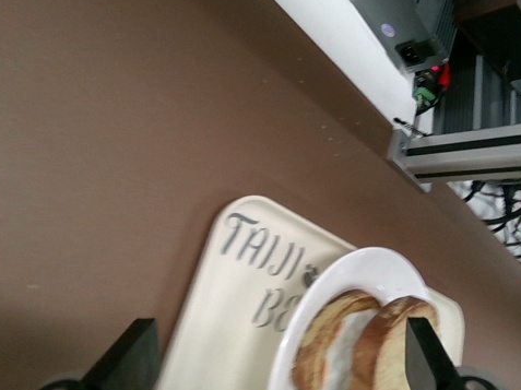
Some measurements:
1. What vertical correction in the tool frame aligns the tool tip with the stacked bread @ (363, 353)? Reply in plain English.
Move 3.2 inches down.
2. How far should the end effector advance along its axis to be level with the stacked bread @ (363, 353)? Reply in plain English.
The stacked bread @ (363, 353): 5.0 inches.
3. In which direction and by how much should the end effector translate sideways to align with the stacked bread @ (363, 353)? Reply in plain English.
Maybe 1.9 inches right.
